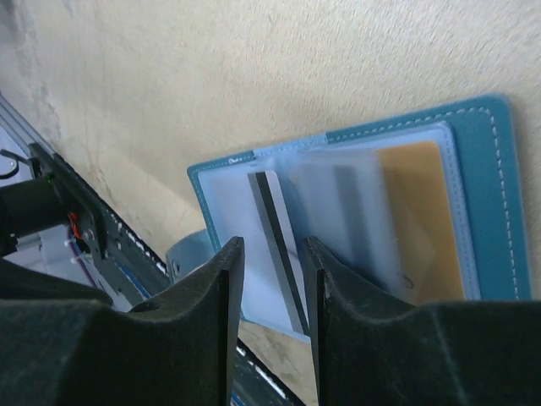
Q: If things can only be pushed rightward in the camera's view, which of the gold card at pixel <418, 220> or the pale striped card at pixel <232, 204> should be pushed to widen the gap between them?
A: The gold card.
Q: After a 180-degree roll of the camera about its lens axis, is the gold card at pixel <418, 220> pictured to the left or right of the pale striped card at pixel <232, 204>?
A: Left.
